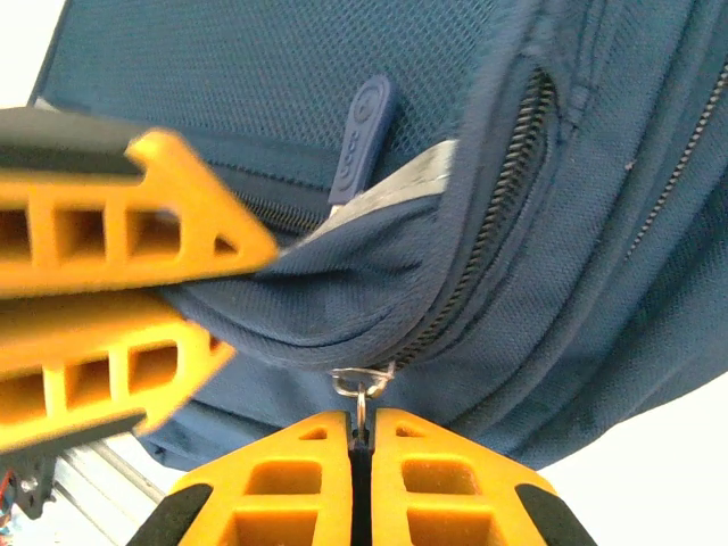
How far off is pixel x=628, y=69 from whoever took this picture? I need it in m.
0.081 meters
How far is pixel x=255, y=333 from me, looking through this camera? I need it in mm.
87 millimeters
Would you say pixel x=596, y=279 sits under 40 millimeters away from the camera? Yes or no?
No
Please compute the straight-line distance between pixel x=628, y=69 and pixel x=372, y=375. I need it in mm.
73 millimeters
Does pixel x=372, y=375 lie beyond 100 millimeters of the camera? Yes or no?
No
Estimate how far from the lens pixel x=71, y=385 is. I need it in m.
0.084 meters
